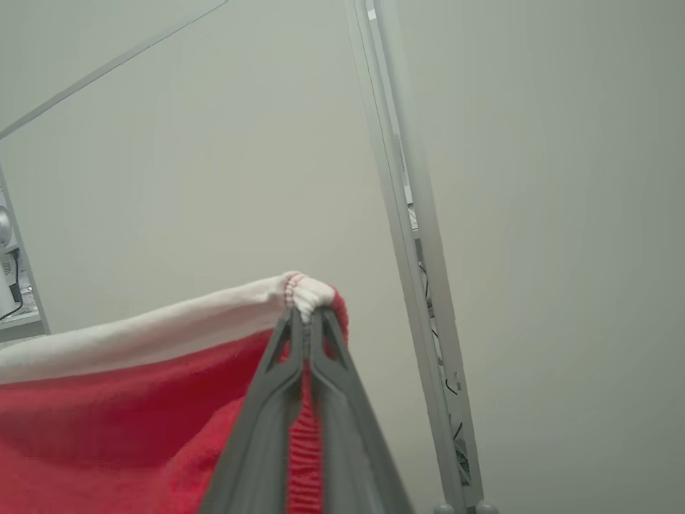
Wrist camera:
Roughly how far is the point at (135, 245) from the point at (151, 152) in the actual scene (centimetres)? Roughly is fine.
~22 centimetres
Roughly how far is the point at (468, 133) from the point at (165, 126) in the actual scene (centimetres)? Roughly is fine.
~59 centimetres
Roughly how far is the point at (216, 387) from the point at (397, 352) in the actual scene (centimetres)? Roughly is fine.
~54 centimetres
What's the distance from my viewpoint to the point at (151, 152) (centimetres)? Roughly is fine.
~72 centimetres
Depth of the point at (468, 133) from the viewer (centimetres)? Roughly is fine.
~57 centimetres
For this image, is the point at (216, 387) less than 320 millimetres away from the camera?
yes
